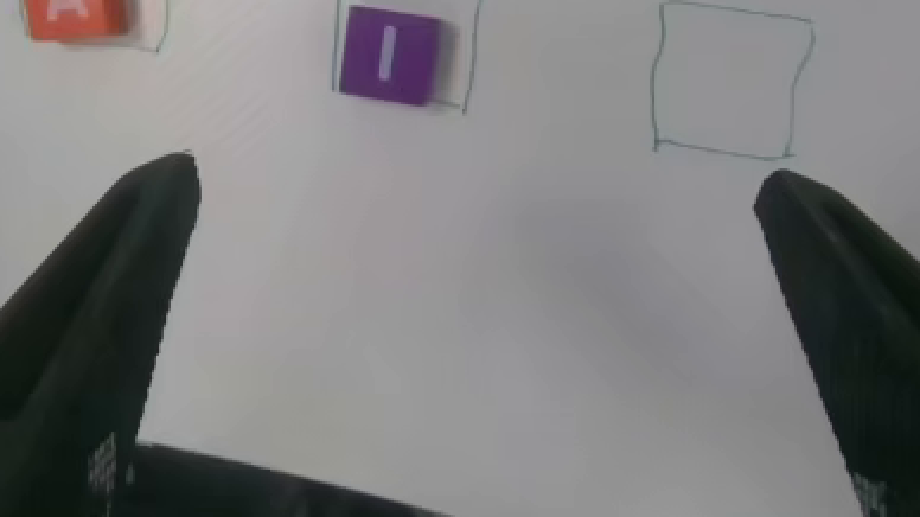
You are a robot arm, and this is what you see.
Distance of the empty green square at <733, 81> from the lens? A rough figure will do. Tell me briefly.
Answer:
In this image, the depth of the empty green square at <733, 81> is roughly 26 centimetres.
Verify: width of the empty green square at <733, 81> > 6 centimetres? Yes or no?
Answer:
no
